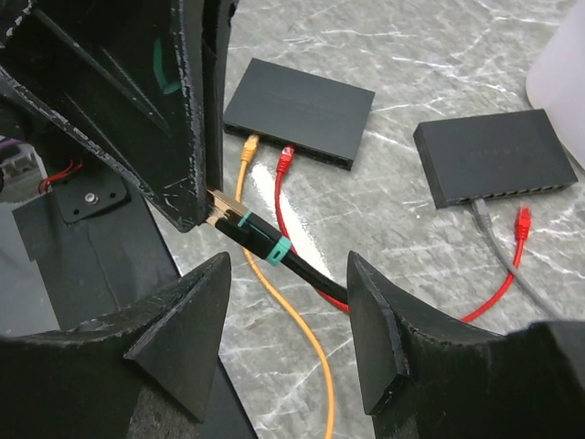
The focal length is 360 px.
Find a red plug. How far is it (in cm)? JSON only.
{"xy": [525, 217], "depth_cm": 39.1}
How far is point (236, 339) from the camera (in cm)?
34.8
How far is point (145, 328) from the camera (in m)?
0.075
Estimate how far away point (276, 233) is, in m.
0.142
